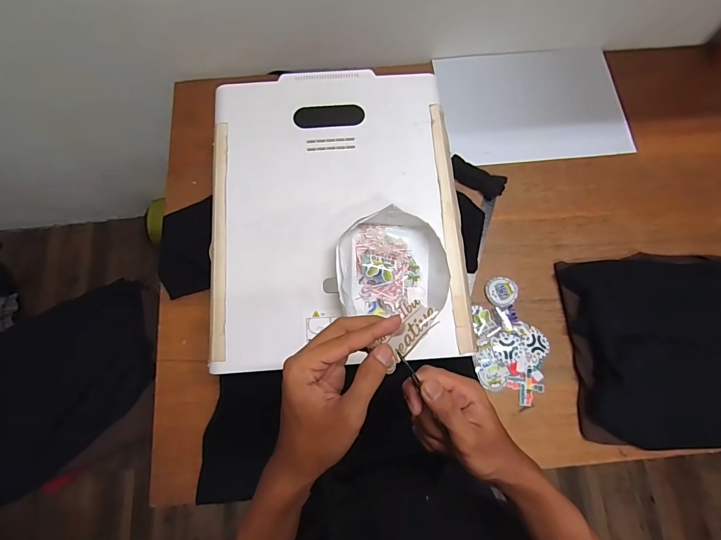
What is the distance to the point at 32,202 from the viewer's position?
159.4 centimetres

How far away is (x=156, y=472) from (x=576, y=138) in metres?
1.134

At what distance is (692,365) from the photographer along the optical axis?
0.696m

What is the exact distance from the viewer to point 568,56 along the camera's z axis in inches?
33.99

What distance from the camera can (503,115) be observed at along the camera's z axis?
93.4 centimetres

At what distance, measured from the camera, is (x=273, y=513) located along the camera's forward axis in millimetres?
282

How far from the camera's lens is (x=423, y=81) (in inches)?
25.91

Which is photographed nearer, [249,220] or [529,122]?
[249,220]

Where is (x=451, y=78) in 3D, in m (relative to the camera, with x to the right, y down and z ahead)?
(0.225, -0.476, 0.918)

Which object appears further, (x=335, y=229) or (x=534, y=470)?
(x=335, y=229)

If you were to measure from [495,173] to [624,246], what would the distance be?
300 millimetres

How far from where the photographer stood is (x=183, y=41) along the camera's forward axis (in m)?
0.920

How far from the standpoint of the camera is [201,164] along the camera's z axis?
0.811 m

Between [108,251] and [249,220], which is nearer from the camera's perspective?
[249,220]

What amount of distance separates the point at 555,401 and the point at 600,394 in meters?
0.074

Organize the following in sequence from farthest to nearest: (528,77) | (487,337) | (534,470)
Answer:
(528,77) > (487,337) > (534,470)

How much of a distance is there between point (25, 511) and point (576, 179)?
2.072 m

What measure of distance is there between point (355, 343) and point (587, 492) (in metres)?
1.527

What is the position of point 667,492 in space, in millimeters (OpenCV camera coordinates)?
(1136, 826, 1365)

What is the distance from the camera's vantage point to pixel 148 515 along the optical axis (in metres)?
1.331

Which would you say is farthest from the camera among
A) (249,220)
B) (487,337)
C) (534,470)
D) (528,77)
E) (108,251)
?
(108,251)

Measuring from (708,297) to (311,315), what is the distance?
29.77 inches

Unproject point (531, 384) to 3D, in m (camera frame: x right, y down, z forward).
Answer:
(0.321, 0.217, 0.692)
